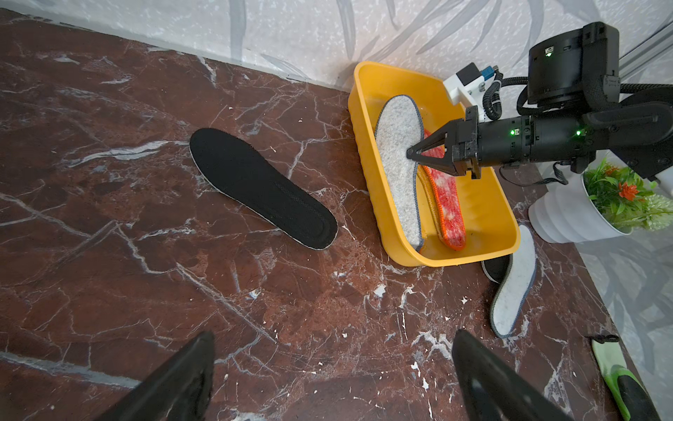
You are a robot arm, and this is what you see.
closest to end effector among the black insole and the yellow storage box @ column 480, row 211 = the black insole
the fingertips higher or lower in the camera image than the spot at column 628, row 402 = higher
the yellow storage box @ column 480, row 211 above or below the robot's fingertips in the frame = above
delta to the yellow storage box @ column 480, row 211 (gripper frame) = right 0.275 m, down 0.118 m, forward 0.333 m
